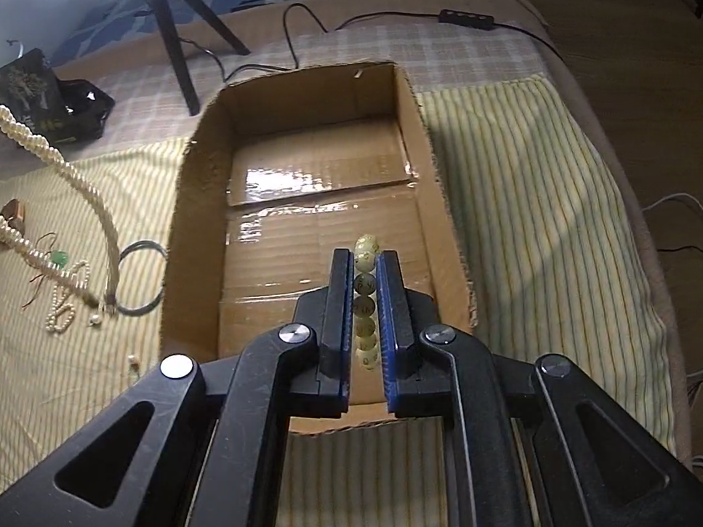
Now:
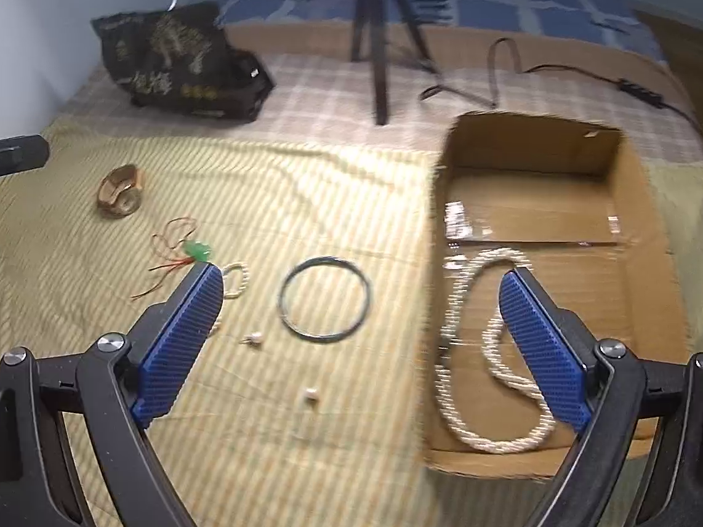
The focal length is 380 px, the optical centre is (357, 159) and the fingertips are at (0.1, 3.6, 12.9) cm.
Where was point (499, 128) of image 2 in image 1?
[262, 92]
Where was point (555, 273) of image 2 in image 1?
[343, 221]
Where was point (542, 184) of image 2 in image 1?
[333, 134]
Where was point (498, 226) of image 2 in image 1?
[282, 184]
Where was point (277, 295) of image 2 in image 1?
[108, 281]
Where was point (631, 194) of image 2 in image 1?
[410, 125]
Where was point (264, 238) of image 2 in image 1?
[100, 236]
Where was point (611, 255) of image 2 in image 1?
[405, 194]
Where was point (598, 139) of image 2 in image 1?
[368, 77]
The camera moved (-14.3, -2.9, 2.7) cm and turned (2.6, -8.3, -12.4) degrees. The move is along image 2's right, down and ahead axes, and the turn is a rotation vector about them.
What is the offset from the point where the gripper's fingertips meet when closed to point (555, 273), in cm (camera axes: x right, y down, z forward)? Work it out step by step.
Match in image 1: (343, 221)
Lens distortion: too large to triangulate
Estimated depth ~ 25.9 cm
Right of the camera ~ 15.5 cm
Down from the camera ~ 8.9 cm
From the fingertips = (right, down, depth) - fingertips = (15.5, 8.9, 25.9) - (0.1, 3.6, 12.9) = (15.4, 5.3, 13.0) cm
Would the fingertips close on that exact spot? no
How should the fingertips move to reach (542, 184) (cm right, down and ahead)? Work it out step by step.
Match in image 1: (333, 134)
Lens distortion: too large to triangulate
Estimated depth ~ 31.4 cm
Right of the camera ~ 16.7 cm
Down from the camera ~ 2.2 cm
From the fingertips = (right, down, depth) - fingertips = (16.7, 2.2, 31.4) - (0.1, 3.6, 12.9) = (16.6, -1.4, 18.5) cm
Would the fingertips close on that exact spot? no
